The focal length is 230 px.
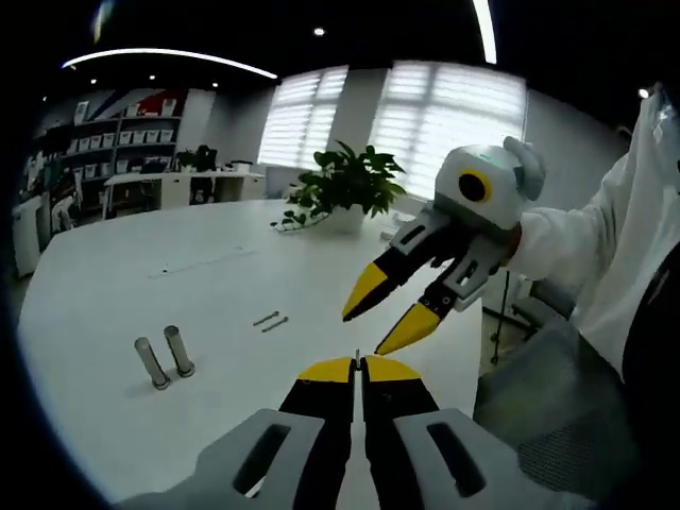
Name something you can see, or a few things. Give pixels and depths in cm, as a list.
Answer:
- potted plant (340, 186): 78.7 cm

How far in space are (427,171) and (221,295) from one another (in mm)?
2335

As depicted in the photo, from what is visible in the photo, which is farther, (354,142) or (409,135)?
(354,142)

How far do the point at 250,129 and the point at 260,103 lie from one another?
580 mm

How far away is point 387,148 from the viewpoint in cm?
236.3

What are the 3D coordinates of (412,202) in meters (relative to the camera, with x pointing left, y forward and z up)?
(-0.629, 2.325, 0.618)

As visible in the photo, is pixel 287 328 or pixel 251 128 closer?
pixel 287 328

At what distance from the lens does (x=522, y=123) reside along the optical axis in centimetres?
152.5

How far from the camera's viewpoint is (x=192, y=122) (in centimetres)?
311.8

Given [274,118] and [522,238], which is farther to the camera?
[274,118]

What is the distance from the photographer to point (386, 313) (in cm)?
41.9

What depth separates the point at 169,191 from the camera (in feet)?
5.972

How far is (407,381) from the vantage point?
0.265 feet

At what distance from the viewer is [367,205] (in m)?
0.780

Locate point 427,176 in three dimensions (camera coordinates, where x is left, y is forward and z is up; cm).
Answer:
(-77.9, 220.1, 88.1)

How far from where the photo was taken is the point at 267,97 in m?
3.321

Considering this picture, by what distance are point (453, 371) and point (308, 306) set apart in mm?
268

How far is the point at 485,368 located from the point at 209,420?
5.377 feet
